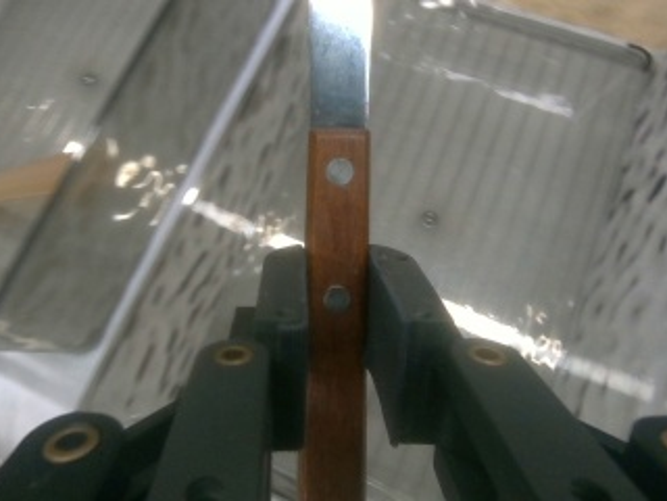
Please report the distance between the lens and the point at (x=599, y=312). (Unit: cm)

19.1

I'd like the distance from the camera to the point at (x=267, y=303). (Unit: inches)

2.8

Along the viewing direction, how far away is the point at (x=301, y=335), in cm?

6.6

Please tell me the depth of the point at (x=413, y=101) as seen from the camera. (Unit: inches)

9.2

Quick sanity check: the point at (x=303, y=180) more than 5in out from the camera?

Yes.

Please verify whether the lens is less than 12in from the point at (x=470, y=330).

Yes.

